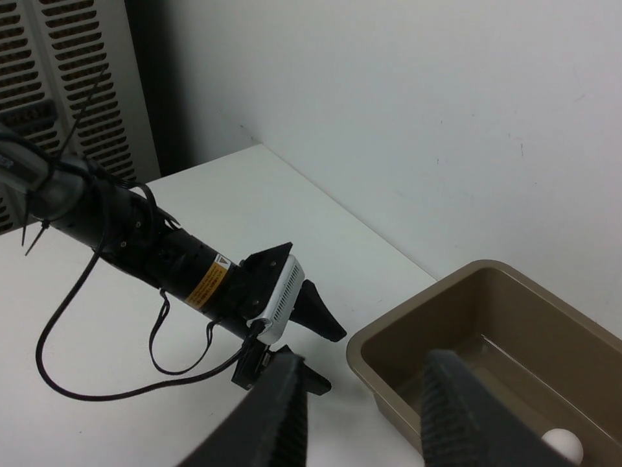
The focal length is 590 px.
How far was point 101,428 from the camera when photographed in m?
0.607

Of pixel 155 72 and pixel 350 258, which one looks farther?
pixel 155 72

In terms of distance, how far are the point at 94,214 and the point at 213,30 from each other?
62.1 centimetres

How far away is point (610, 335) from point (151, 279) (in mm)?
447

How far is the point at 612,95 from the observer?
48.6cm

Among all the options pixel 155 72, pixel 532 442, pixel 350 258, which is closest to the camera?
pixel 532 442

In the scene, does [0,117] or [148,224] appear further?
[0,117]

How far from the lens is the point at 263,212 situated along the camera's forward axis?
88.7cm

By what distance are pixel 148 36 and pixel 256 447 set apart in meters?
1.301

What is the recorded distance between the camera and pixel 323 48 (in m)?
0.788

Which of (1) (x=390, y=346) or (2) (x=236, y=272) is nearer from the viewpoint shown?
(2) (x=236, y=272)

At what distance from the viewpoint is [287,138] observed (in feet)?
3.143

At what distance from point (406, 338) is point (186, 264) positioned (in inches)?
9.59

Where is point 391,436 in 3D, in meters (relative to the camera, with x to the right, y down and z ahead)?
(0.082, 0.208, 0.594)

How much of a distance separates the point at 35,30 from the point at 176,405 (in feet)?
2.085

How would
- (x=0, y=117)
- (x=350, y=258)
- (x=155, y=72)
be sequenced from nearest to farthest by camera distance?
1. (x=350, y=258)
2. (x=0, y=117)
3. (x=155, y=72)

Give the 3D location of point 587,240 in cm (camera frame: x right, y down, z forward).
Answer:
(26.9, 0.7, 55.9)

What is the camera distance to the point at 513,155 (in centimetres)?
59.6

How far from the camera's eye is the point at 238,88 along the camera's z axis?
3.377ft

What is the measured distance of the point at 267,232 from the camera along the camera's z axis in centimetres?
85.1

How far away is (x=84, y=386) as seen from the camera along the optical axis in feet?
2.120

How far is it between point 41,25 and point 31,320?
1.552 ft

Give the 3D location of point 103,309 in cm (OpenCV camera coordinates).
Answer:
(-25.1, 9.3, 73.5)
